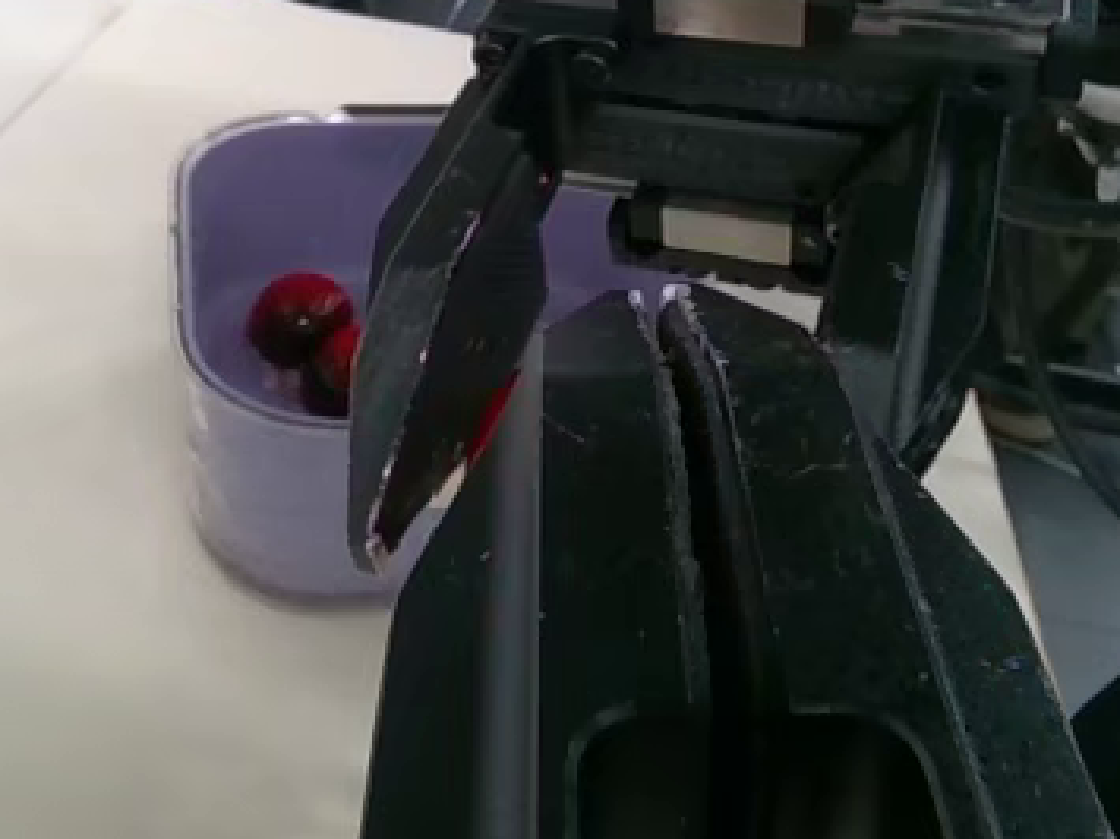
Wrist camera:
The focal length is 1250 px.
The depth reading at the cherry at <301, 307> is 369 millimetres.
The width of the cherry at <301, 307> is 30 millimetres.
